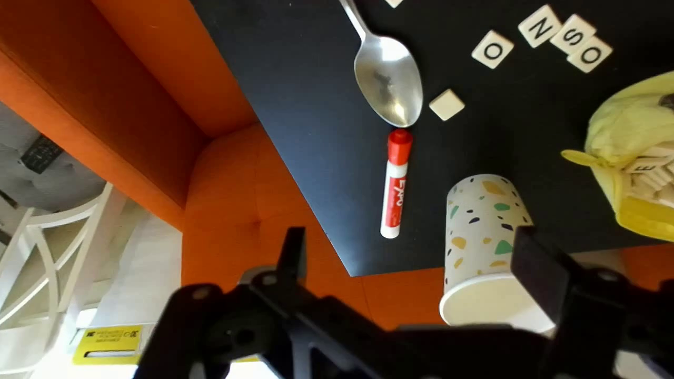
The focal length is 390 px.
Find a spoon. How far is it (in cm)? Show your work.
Pixel: (389, 78)
Endpoints: (354, 67), (412, 55)
Span in pixels = √((412 − 354)² + (67 − 55)²) = 59 px
Real span ≈ 4.0 cm
Distance from the camera = focal length × real span ÷ span in pixels = 390 × 4.0 ÷ 59 = 26.4 cm
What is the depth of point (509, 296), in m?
0.264
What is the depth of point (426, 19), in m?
0.243
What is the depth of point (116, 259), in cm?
103.2
